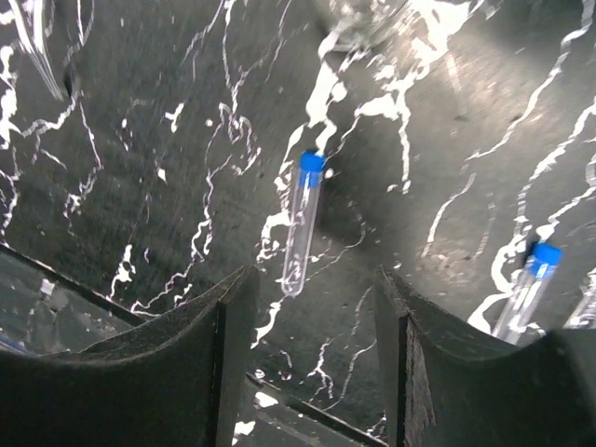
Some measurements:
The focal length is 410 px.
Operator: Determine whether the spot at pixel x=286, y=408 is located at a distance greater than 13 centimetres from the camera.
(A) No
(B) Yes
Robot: B
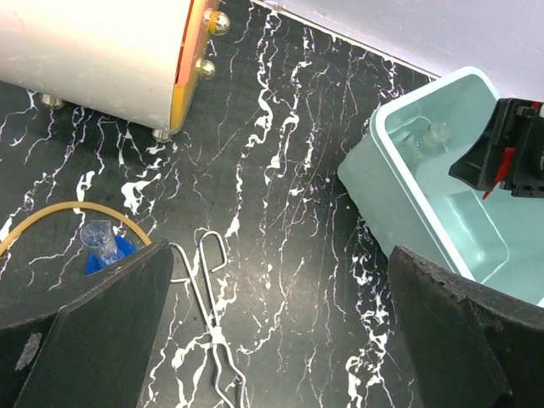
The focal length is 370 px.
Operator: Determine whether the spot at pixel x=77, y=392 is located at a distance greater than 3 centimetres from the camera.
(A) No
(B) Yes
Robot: B
